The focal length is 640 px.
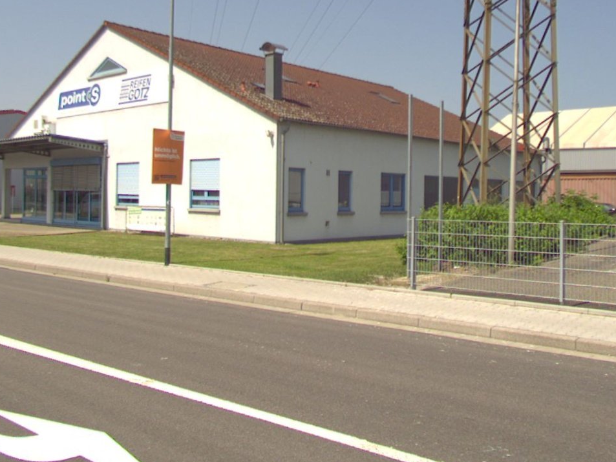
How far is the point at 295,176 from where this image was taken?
21993mm

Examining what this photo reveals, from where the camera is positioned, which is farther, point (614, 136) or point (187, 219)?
point (614, 136)

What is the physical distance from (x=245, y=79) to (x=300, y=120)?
5931 millimetres

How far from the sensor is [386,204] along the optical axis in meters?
25.5

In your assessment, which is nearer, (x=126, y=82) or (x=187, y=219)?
(x=187, y=219)

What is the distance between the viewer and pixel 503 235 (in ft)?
41.8

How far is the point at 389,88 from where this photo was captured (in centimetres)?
4257

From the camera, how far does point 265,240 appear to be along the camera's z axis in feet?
68.9

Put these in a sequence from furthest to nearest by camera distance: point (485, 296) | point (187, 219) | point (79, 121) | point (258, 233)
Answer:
point (79, 121) → point (187, 219) → point (258, 233) → point (485, 296)

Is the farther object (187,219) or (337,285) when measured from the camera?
(187,219)

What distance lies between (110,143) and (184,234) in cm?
628

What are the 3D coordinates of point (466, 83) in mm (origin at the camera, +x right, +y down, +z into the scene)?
(4955, -4499, 19857)

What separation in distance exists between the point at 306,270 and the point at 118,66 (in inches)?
663

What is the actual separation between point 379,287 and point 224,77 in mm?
15770

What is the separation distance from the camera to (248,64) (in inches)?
1214

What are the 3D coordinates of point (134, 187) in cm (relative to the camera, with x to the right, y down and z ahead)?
(-707, -174, 2618)

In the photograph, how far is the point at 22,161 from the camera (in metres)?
32.8

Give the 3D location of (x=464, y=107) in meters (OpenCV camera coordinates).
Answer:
(5.02, -3.87, 20.48)

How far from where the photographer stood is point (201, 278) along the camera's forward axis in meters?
12.6

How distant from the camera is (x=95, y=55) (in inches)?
1101

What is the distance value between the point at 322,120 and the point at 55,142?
36.8 ft

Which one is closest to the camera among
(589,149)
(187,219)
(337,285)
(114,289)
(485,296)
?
(485,296)

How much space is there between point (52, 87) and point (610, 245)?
25.4 metres
